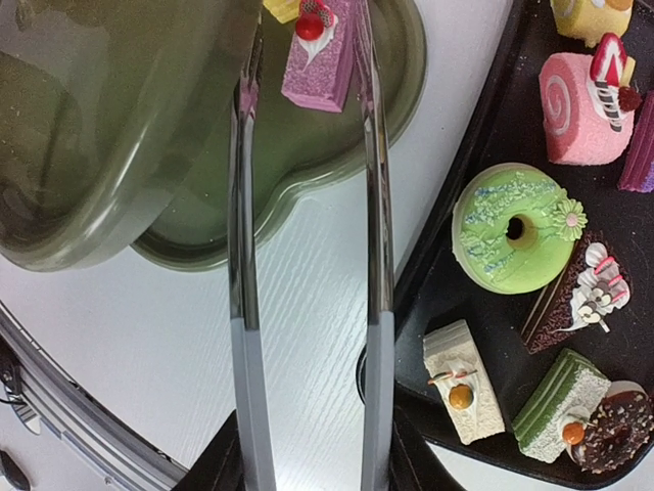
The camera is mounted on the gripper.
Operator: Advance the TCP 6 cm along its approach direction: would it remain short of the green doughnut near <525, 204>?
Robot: yes
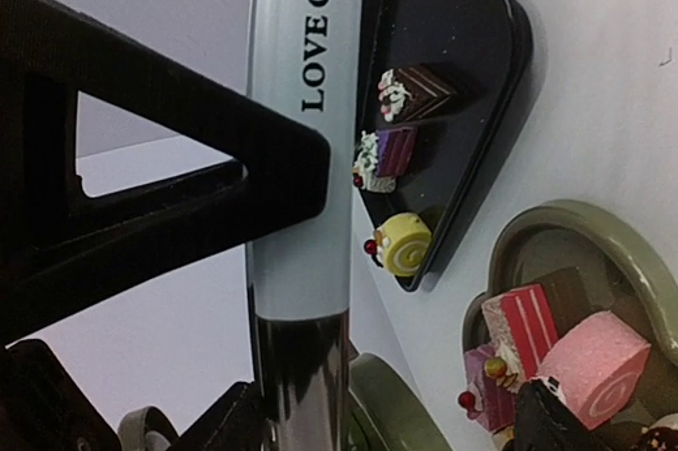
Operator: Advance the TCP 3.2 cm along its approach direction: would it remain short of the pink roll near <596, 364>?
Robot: yes
